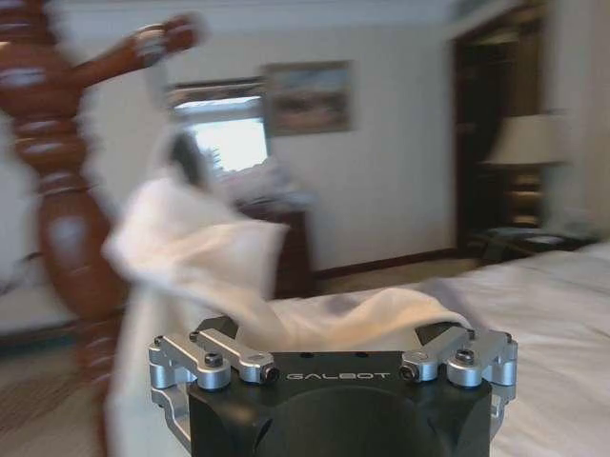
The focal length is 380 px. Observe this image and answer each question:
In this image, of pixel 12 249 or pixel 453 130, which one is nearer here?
pixel 12 249

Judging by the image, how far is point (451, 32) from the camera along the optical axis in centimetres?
327.4

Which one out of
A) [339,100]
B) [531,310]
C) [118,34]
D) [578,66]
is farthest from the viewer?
[339,100]

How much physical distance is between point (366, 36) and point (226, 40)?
1.19 metres

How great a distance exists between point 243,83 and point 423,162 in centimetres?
178.1

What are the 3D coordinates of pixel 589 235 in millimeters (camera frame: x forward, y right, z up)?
(2090, 1581, -5)

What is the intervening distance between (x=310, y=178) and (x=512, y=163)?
1.61 m

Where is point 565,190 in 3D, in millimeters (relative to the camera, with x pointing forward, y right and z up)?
(2404, 1665, 282)

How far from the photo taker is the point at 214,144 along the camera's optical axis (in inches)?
120.73

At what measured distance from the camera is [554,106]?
2406 mm

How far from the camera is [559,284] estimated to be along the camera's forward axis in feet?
4.68

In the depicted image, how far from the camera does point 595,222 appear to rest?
7.331 ft

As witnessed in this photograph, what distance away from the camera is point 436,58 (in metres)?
3.39

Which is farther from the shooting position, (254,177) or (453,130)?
(453,130)

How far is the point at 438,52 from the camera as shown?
339.1cm

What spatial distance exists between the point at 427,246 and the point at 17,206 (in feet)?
11.59

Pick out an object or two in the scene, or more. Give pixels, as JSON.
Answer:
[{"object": "cream fabric", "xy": [334, 314]}]

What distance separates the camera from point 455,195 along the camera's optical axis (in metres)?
3.56
